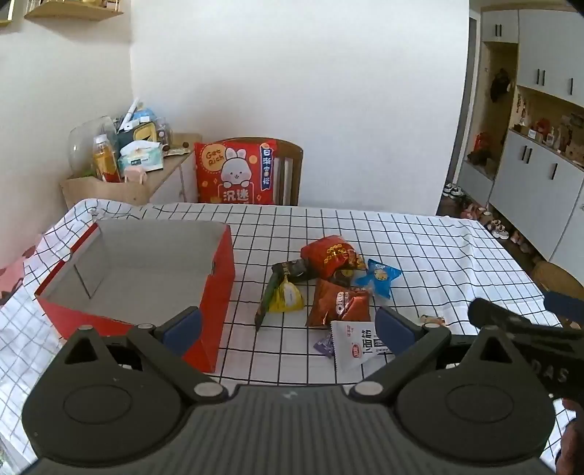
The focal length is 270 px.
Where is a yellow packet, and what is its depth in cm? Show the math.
Location: (287, 299)
Edges: (274, 291), (302, 308)
Span in pixels = √((302 - 274)² + (308 - 291)²) = 33 px
True span ≈ 5.2 cm
Distance from the camera = focal length × true span / span in pixels = 270 × 5.2 / 33 = 42.5 cm
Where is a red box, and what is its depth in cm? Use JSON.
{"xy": [128, 273], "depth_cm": 46.8}
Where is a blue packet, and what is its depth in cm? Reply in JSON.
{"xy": [380, 274], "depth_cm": 45.1}
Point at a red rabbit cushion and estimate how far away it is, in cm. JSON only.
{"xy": [234, 172], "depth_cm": 110.9}
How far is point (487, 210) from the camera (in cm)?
219.9
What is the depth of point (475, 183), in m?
2.42
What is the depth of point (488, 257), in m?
0.55
